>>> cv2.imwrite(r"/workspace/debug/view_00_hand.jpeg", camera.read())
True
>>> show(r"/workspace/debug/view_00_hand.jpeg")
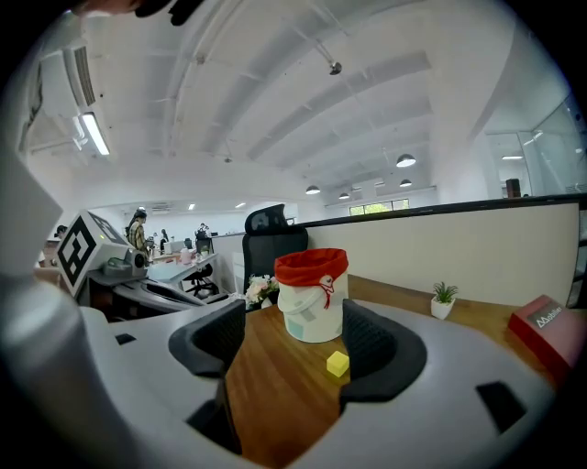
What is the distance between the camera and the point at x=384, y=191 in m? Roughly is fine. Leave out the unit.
4.9

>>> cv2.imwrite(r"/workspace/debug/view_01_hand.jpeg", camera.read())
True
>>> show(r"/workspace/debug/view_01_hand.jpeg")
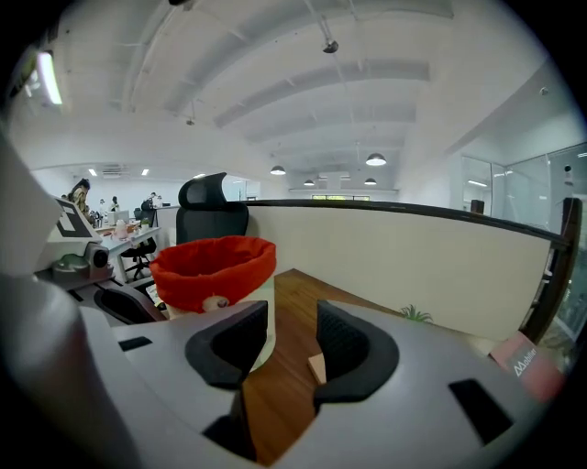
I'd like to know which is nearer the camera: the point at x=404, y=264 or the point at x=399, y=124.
point at x=404, y=264

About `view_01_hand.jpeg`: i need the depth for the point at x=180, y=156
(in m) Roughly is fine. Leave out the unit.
2.8

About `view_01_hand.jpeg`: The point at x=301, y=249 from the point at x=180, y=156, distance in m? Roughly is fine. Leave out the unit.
4.3

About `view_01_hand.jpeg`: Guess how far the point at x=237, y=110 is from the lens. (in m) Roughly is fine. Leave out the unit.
2.8

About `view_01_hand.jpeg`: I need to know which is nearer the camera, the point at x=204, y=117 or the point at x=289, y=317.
point at x=289, y=317

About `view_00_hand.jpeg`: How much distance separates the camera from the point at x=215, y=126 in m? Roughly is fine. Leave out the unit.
2.5

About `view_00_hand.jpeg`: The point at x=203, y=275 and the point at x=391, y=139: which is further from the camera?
point at x=391, y=139

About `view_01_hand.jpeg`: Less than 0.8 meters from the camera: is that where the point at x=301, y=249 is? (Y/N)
Y.

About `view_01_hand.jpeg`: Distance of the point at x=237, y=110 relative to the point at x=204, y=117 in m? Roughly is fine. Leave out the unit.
0.9

